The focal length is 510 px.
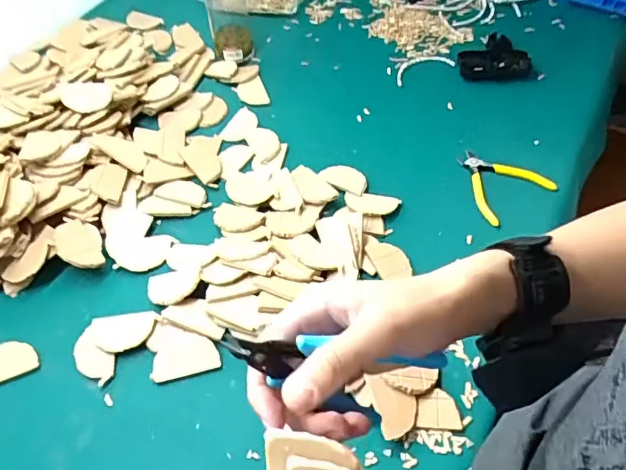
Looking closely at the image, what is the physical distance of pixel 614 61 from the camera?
32.89 inches

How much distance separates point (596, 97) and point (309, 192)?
0.56 meters

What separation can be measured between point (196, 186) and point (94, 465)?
351mm

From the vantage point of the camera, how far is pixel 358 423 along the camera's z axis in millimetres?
262

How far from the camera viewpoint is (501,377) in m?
0.29

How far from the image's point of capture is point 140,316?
0.56 meters

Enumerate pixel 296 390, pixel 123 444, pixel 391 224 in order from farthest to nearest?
pixel 391 224 → pixel 123 444 → pixel 296 390

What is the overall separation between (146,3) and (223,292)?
70.2 cm

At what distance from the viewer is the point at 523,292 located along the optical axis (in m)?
0.29

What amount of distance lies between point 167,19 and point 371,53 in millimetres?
462

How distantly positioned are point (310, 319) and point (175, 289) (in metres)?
0.35

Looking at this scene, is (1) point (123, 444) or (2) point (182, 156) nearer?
(1) point (123, 444)

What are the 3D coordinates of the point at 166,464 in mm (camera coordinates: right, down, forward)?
(-142, 222, 489)

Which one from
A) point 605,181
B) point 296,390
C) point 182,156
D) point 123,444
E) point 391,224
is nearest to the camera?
point 296,390

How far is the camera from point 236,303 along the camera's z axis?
551mm

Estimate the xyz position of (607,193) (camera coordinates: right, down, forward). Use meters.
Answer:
(0.644, -0.090, 1.106)

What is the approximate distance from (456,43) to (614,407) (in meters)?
0.71

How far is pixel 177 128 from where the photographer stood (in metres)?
0.74

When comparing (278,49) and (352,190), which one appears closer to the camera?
(352,190)

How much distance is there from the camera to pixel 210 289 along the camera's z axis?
0.57 metres

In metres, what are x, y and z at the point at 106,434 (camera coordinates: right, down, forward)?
(-0.205, 0.198, 0.504)

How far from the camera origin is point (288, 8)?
0.92 meters
